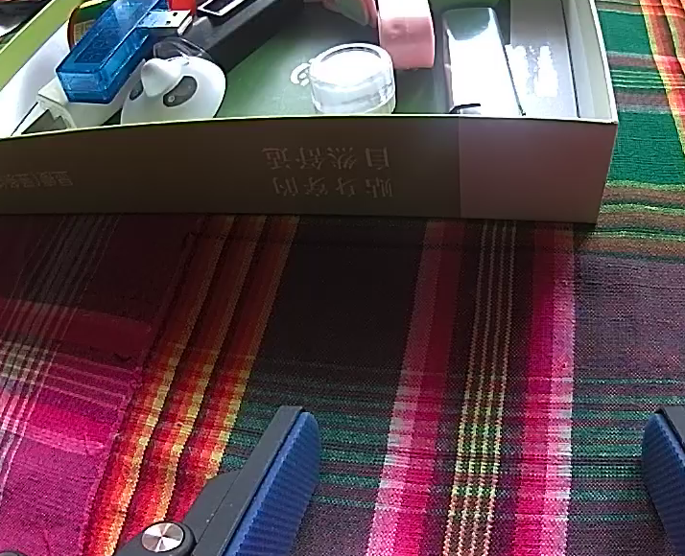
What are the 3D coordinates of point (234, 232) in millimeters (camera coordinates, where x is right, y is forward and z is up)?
(-32, 170, 13)

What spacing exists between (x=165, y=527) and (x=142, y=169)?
0.11 m

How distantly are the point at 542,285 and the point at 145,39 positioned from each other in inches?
6.52

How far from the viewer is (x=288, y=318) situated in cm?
14.9

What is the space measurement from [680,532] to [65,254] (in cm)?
18.5

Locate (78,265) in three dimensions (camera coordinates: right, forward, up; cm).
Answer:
(-8.6, 17.6, 0.4)

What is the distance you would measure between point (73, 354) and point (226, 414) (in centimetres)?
5.4

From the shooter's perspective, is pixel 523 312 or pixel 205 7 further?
pixel 205 7

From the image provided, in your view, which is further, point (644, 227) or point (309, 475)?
point (644, 227)

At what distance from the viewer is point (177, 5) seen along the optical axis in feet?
0.74

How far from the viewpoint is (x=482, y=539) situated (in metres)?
0.11

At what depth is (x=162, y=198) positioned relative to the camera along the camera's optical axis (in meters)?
0.17

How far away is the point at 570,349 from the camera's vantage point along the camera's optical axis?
0.419 feet

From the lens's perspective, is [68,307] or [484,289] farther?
[68,307]

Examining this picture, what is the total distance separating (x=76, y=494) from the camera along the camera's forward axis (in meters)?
0.13

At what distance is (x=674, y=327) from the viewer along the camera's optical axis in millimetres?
124

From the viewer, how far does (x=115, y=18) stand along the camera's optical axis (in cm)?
20.0

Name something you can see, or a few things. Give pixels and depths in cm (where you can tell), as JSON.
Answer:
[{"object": "blue clear case", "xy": [111, 49]}, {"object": "small clear jar", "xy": [352, 78]}, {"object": "pink clip", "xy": [402, 12], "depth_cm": 18.6}, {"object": "white rounded gadget", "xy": [183, 91], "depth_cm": 18.4}]
